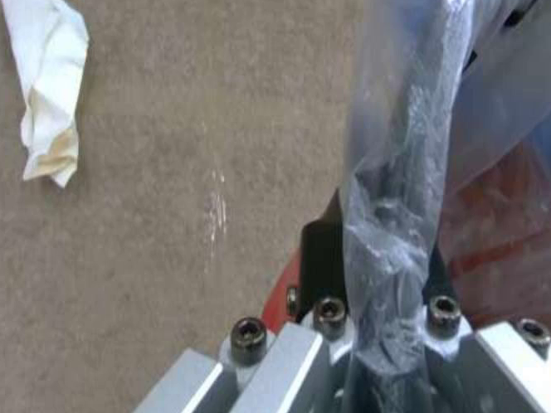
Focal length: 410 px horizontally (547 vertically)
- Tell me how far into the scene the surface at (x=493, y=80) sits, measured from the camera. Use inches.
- 5.9 in
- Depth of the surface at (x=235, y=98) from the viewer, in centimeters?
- 59.2 cm
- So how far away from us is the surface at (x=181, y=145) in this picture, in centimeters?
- 54.0 cm
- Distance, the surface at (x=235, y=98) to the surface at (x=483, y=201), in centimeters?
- 44.5 cm
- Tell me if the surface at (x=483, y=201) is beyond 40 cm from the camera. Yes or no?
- No
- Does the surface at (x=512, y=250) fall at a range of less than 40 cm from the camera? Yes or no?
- Yes
